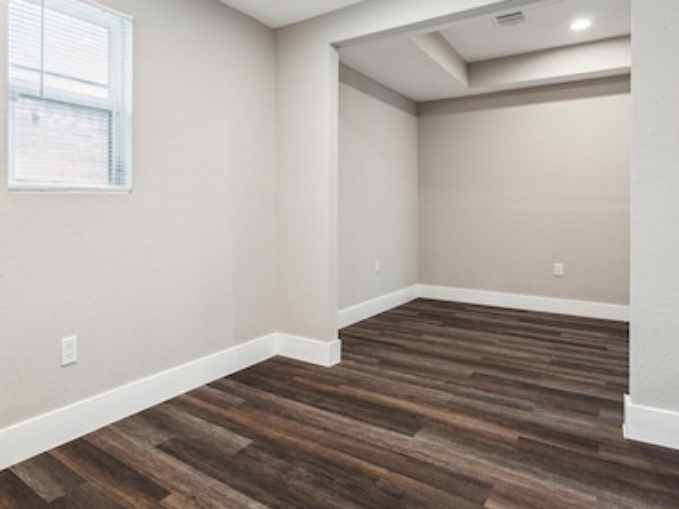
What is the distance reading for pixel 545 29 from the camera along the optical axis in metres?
4.16

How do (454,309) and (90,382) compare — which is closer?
(90,382)

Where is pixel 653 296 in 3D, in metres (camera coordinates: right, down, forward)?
(1.42, 0.17, 2.43)

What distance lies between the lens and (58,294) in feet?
6.79

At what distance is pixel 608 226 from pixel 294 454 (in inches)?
164

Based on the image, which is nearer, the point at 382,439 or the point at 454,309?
the point at 382,439

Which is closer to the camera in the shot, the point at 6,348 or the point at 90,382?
the point at 6,348

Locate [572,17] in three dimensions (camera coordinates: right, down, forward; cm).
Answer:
(184, -193, 389)

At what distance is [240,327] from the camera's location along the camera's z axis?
325cm

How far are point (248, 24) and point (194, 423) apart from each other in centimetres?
261

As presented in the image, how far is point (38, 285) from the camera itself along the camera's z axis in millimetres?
1980

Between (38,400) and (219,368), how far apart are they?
3.87ft

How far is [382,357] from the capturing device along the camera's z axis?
365 centimetres

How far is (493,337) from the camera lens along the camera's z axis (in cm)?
430

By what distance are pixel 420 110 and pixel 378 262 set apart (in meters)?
2.09

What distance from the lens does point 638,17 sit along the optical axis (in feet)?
7.66

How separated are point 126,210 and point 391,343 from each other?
2.46 m

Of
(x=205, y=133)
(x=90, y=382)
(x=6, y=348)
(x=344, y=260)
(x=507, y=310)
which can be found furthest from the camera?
(x=507, y=310)

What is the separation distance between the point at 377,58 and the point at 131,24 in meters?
2.38

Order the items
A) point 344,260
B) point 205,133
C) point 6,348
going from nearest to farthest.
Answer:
point 6,348 < point 205,133 < point 344,260

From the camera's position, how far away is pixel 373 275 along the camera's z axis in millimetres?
5044

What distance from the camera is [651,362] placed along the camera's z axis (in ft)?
8.08

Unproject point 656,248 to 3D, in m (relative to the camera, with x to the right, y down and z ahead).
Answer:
(1.43, -0.05, 2.40)
